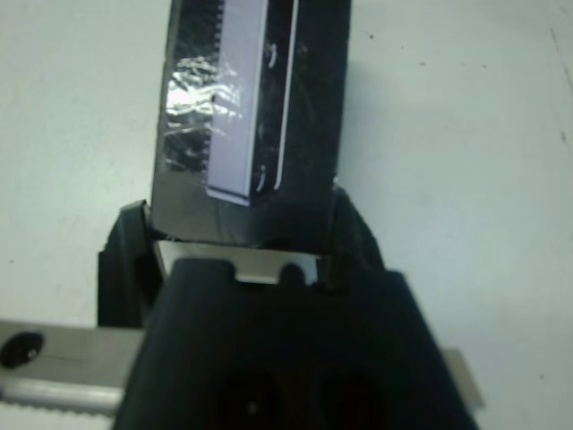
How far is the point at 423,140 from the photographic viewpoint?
0.13 metres

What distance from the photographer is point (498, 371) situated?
4.37 inches

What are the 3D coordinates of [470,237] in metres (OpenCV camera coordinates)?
(0.090, 0.010, 0.120)

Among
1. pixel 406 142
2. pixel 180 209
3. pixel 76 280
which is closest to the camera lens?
pixel 180 209

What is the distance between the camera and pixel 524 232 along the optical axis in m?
0.12

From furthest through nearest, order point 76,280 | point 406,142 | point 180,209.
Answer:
1. point 406,142
2. point 76,280
3. point 180,209

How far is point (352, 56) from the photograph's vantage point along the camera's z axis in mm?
131

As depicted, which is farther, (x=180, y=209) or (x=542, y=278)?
(x=542, y=278)

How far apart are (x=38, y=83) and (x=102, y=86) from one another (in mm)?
29

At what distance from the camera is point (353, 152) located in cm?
12.2

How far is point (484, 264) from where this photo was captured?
0.389ft

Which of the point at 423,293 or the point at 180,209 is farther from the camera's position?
the point at 423,293

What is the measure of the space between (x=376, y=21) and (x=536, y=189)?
118mm

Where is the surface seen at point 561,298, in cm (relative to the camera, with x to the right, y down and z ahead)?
(13.7, 3.9, 12.0)

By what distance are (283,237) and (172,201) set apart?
36 millimetres

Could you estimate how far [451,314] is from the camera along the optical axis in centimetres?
11.3

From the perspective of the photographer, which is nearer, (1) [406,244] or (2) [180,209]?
(2) [180,209]

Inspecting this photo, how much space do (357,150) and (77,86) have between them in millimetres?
129

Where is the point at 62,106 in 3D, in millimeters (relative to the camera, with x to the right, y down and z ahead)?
(-92, -48, 113)

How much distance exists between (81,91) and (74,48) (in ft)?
0.08

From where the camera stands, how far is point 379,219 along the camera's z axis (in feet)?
0.39

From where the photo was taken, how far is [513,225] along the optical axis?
4.86 inches

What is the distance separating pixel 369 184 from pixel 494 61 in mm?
106
